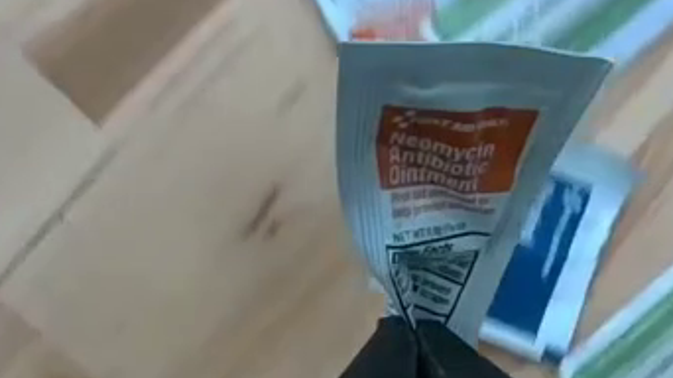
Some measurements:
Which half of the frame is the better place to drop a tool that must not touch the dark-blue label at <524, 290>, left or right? Left
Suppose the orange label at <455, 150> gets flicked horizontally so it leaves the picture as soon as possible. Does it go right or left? Right
